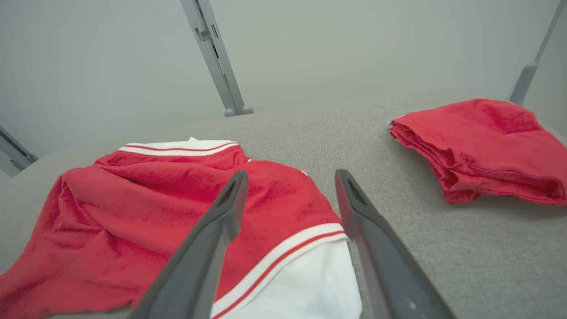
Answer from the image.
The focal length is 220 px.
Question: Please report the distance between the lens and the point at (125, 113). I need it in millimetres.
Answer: 819 millimetres

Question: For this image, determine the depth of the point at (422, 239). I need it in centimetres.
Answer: 18.8 centimetres

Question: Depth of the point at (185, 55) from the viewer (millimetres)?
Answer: 681 millimetres

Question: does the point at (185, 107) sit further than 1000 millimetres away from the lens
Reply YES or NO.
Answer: NO

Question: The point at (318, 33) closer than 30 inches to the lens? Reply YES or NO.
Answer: YES

